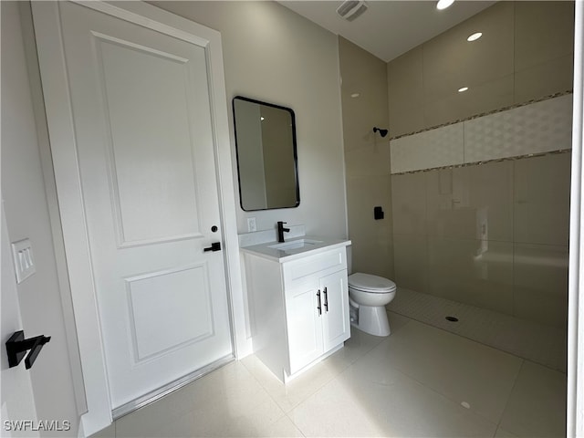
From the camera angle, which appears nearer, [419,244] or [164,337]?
[164,337]

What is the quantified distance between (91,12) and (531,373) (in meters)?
3.27

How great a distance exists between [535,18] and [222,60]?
7.71ft

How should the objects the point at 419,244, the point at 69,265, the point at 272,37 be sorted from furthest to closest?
the point at 419,244, the point at 272,37, the point at 69,265

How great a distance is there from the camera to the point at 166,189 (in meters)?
1.46

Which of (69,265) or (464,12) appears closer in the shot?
(69,265)

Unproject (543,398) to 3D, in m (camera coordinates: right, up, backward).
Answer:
(1.38, -0.98, -1.28)

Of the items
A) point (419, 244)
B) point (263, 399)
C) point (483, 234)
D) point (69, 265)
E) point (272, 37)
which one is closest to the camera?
point (69, 265)

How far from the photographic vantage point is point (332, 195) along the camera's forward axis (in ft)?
7.43

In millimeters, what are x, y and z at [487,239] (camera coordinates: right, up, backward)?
(1809, -190, -2162)

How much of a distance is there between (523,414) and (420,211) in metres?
1.78

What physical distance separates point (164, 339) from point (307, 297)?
94cm

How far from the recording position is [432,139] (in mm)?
2416

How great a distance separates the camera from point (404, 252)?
277 centimetres

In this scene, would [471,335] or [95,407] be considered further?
[471,335]

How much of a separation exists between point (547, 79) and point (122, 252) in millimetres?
3149

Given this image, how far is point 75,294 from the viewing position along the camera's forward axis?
1191mm

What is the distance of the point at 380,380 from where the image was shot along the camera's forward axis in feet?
4.82

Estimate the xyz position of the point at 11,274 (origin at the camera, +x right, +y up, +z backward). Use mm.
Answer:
(-666, -131, -555)

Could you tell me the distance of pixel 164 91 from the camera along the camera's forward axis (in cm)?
145

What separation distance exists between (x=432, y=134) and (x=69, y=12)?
285 centimetres

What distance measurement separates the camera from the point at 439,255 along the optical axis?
8.20 ft

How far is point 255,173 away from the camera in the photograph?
1818mm
